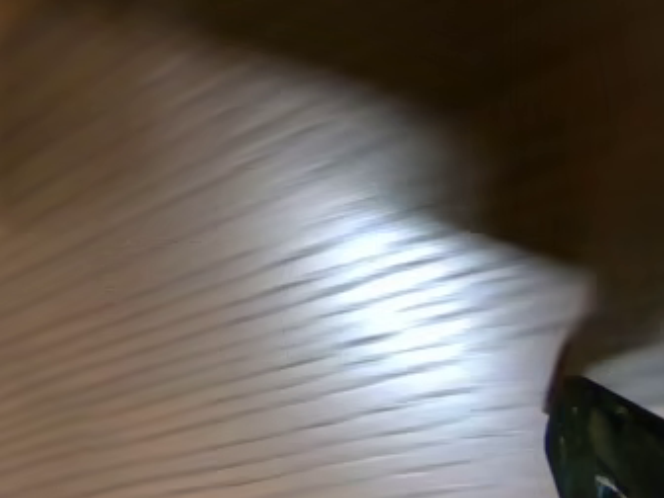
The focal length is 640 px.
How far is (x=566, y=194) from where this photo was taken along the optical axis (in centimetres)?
9.2

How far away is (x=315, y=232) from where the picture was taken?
10.0 cm

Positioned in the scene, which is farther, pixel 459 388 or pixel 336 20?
pixel 459 388

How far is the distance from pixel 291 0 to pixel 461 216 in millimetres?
38

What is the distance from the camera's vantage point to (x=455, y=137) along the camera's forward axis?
0.295ft

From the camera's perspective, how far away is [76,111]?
9.5 cm

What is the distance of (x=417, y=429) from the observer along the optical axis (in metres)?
0.116

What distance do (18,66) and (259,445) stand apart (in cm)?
8.1

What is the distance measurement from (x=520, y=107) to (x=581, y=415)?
0.141ft

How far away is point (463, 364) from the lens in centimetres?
10.8

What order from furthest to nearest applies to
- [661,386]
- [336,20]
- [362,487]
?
[362,487], [661,386], [336,20]

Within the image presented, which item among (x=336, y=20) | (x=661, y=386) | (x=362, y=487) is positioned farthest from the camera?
(x=362, y=487)

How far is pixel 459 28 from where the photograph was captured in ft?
0.272

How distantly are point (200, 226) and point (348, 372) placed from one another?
0.116ft

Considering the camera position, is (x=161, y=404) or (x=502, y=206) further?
(x=161, y=404)

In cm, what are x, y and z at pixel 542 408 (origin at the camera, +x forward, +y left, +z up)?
(11.0, -3.2, -2.5)

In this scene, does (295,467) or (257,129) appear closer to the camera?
(257,129)

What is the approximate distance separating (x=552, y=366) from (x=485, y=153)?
3.6 cm

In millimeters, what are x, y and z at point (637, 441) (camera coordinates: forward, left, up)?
(85, -35, -23)

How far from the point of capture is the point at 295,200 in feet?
0.321

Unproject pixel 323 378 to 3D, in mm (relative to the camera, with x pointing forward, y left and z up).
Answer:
(114, 2, -22)

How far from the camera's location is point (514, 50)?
0.274 ft
